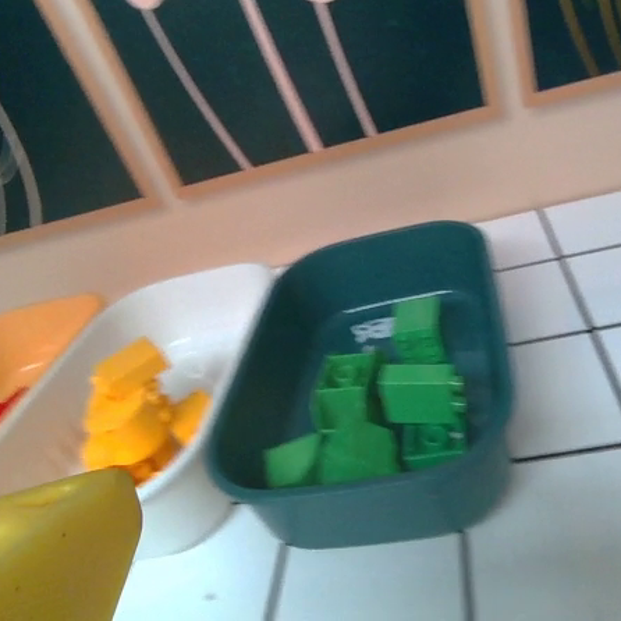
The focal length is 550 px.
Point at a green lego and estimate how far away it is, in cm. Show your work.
Position in the image: (417, 315)
Edge pixels: (392, 334), (439, 329)
Size in the image = sqrt((439 - 392)^2 + (334 - 329)^2) = 47 px
True size ≈ 3.3 cm
Distance = focal length * true size / size in the image = 550 * 3.3 / 47 = 38.6 cm
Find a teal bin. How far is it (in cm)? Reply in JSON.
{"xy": [330, 304], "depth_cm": 45.8}
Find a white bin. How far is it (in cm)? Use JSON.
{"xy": [198, 315], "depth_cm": 49.2}
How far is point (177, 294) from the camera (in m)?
0.483
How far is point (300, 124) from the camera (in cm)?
51.0
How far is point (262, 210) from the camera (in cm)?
55.8
